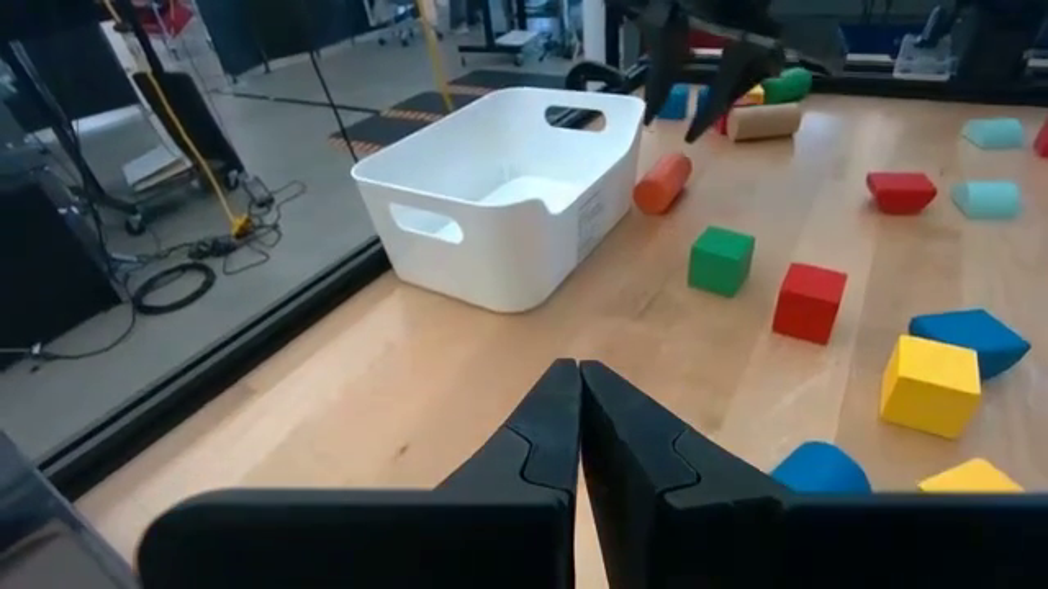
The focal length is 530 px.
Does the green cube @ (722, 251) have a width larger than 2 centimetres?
Yes
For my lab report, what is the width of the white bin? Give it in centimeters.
About 20.0 centimetres
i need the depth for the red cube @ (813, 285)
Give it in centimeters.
About 28.5 centimetres
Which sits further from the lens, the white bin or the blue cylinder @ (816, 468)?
The white bin
